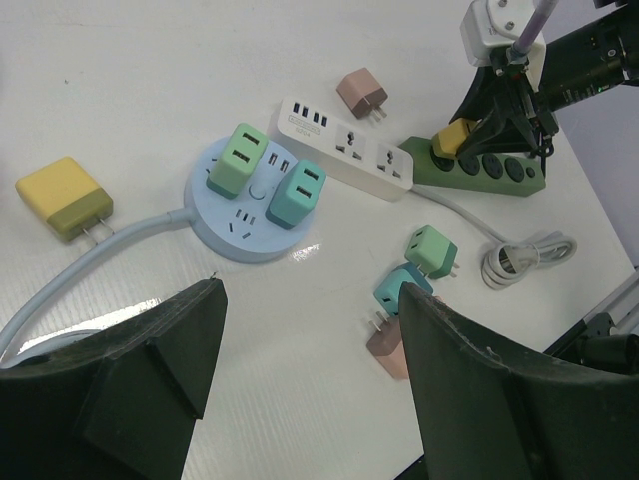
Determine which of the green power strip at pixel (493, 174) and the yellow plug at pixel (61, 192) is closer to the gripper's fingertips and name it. The yellow plug.
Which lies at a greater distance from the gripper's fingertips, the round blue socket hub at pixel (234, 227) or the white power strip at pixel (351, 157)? The white power strip.
